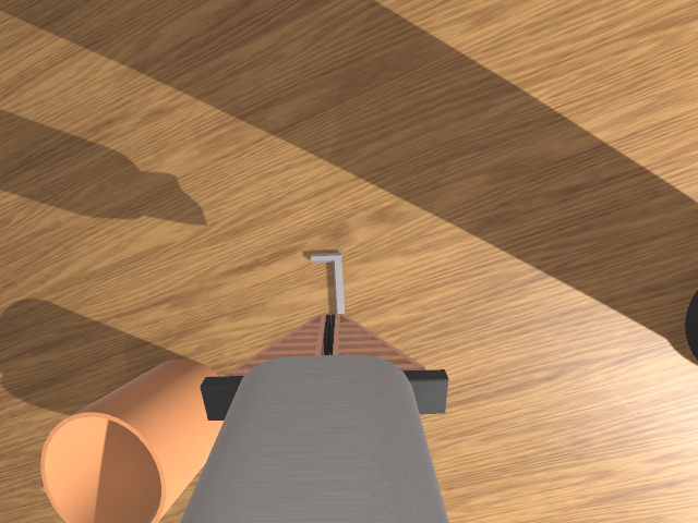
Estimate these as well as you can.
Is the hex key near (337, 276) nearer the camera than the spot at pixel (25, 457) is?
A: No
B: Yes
B
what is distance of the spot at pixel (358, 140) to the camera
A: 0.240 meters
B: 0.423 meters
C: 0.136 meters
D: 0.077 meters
A
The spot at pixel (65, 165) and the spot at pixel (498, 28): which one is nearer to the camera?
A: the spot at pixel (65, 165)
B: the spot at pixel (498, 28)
B
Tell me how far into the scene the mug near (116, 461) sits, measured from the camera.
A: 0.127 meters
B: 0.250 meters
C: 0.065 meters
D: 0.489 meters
B
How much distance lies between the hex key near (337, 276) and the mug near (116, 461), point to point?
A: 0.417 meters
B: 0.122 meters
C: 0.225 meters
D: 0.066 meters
C
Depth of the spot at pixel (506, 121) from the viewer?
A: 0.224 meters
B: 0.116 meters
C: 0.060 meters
A
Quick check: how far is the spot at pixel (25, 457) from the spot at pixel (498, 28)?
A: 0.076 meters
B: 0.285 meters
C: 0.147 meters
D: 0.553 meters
D
